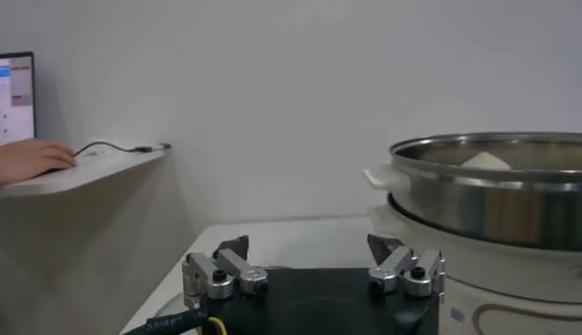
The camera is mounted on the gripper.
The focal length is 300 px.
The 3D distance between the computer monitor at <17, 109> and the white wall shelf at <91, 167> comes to 351 mm.
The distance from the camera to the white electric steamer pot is 273 mm.
